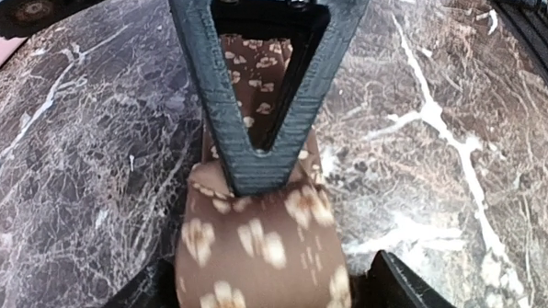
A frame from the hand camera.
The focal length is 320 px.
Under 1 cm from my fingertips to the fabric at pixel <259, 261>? No.
